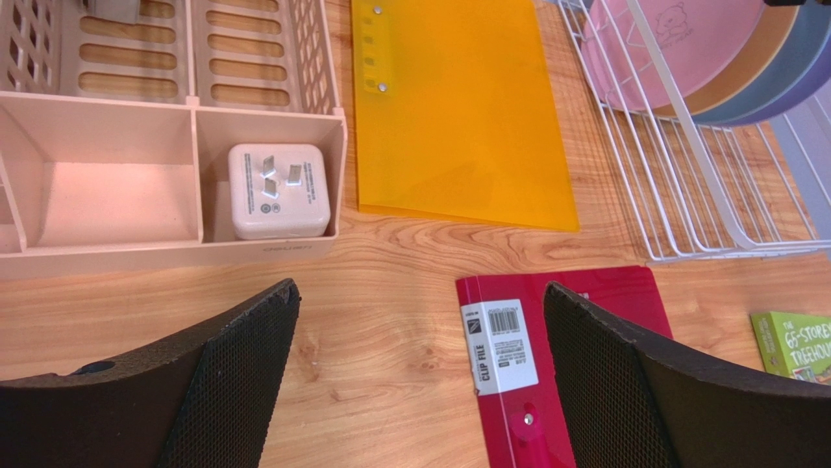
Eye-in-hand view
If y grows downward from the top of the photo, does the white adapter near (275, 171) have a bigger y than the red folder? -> no
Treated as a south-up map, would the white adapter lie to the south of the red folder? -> yes
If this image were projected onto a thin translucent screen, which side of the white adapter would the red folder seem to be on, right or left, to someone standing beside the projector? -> right
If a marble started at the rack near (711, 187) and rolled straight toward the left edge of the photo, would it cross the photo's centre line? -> yes
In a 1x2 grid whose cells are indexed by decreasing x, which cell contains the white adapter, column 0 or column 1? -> column 1
